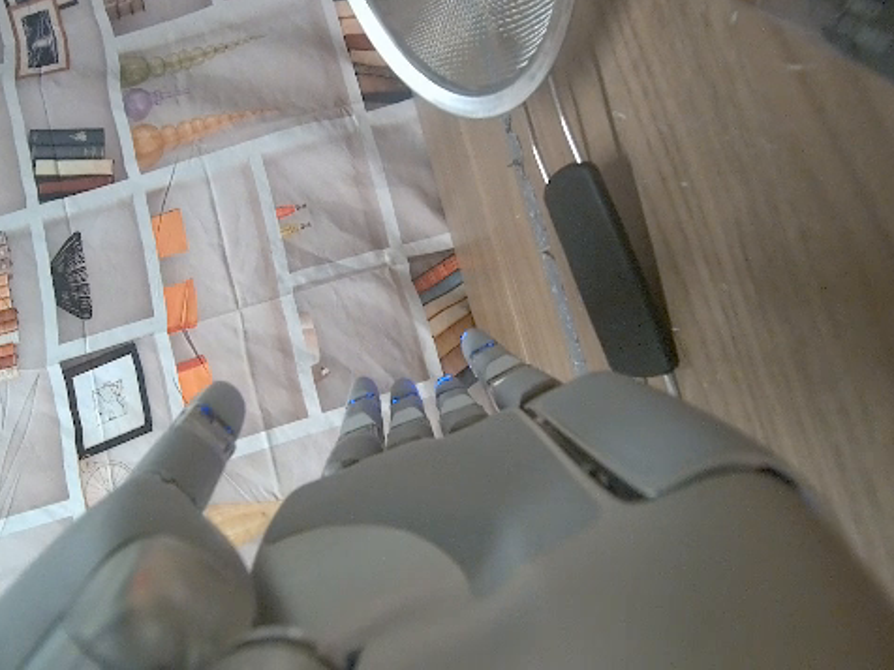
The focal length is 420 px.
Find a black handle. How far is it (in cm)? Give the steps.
Position in the image: (609, 263)
Endpoints: (578, 286), (637, 262)
Apparent size = sqrt((637 - 578)^2 + (286 - 262)^2) = 64 px
Actual size: about 2.6 cm
Distance from the camera = focal length * actual size / apparent size = 420 * 2.6 / 64 = 17.1 cm
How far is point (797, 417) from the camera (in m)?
0.12
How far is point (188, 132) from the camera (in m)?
0.56
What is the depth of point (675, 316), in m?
0.17
